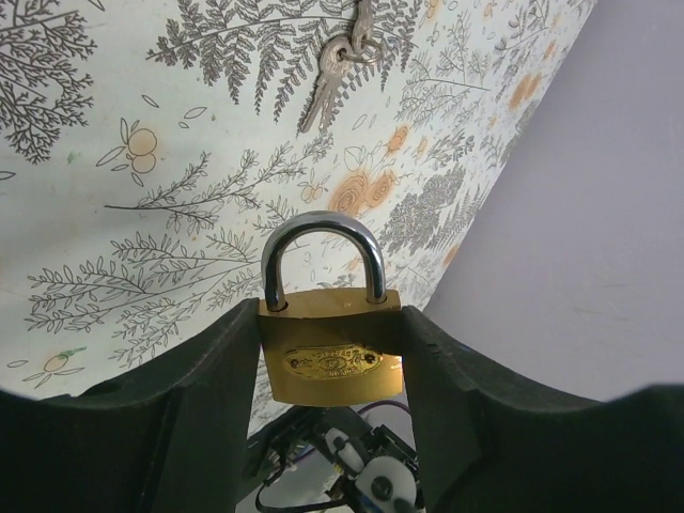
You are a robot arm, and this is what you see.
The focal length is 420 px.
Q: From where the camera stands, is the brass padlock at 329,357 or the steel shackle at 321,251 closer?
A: The brass padlock
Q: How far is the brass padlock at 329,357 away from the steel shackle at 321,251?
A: About 151mm
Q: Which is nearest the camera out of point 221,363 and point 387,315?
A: Point 221,363
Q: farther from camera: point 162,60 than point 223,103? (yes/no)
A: No
